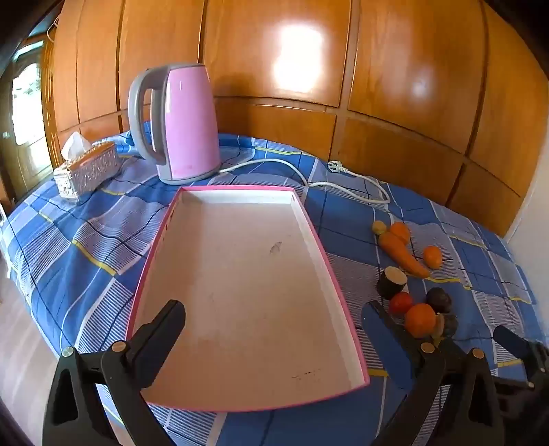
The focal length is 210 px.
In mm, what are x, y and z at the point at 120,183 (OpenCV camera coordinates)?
(-365, -134, 398)

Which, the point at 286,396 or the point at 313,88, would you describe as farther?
the point at 313,88

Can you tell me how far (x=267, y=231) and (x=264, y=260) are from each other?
0.05 m

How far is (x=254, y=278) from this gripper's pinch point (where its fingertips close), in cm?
9.8

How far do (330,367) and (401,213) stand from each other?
0.35 m

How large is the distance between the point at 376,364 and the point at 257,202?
0.926 ft

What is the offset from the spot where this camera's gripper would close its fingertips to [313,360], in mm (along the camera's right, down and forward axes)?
(36, 72, 30)

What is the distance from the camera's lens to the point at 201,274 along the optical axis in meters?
0.22

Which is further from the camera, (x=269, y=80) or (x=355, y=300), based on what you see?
(x=269, y=80)

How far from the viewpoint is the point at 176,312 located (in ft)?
0.30

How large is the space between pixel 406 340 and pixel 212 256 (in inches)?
8.58

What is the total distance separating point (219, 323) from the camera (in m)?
0.18

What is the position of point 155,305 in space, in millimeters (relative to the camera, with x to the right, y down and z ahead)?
(-116, 66, 178)

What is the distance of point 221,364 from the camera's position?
0.15 metres

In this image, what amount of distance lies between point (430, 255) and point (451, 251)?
0.11m

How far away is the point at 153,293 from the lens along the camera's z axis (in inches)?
7.21

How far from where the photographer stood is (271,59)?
14.69 inches

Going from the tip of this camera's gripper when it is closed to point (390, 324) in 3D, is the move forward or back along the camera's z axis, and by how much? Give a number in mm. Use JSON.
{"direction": "back", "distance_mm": 52}

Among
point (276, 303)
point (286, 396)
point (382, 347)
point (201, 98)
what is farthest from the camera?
point (201, 98)

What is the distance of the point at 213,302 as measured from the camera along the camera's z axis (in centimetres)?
19.7

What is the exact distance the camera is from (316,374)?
0.493ft

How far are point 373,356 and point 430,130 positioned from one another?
537 millimetres

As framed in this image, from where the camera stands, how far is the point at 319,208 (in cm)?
35.2

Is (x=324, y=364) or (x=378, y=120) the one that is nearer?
(x=324, y=364)

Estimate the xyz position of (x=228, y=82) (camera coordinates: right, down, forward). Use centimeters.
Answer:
(-11.5, -40.9, 43.0)

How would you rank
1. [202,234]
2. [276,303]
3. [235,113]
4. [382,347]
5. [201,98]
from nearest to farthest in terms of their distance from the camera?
1. [382,347]
2. [276,303]
3. [202,234]
4. [201,98]
5. [235,113]

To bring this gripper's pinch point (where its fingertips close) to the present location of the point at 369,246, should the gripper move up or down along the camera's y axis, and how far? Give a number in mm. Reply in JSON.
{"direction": "up", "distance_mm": 24}
